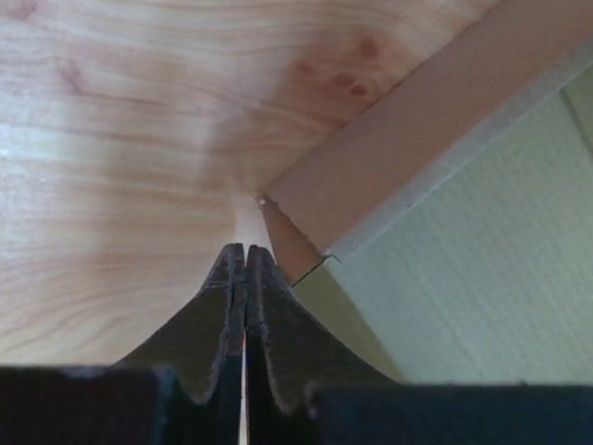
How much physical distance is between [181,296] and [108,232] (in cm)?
2.8

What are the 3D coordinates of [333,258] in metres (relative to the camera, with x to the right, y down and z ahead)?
(0.007, 0.007, 0.122)

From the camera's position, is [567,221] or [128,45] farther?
[567,221]

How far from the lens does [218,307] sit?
10.2 cm

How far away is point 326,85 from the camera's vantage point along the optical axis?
159 mm

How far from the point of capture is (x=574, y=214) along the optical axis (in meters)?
0.193

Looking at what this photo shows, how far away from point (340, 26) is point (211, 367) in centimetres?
10.7

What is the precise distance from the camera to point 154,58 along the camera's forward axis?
0.144m

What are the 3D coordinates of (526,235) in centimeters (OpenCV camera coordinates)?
(7.1, 0.4, 19.0)

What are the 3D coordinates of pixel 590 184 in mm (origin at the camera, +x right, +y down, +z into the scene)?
(91, -12, 191)

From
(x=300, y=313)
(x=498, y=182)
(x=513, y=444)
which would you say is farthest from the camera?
(x=498, y=182)

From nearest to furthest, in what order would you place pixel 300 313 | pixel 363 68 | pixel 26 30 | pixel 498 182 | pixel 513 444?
pixel 513 444 < pixel 300 313 < pixel 26 30 < pixel 363 68 < pixel 498 182

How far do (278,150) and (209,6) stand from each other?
0.042 m

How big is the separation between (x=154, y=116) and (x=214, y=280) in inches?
2.15

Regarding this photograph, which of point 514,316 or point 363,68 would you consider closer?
point 363,68

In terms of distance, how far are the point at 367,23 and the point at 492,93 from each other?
0.044 meters

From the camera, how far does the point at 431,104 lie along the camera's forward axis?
142 mm

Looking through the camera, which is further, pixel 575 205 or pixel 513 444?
pixel 575 205

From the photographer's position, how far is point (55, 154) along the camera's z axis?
14.5 centimetres

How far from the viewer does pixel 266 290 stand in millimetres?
111

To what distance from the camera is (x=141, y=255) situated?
159 mm

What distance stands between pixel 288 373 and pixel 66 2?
107mm

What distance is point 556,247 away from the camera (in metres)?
0.195
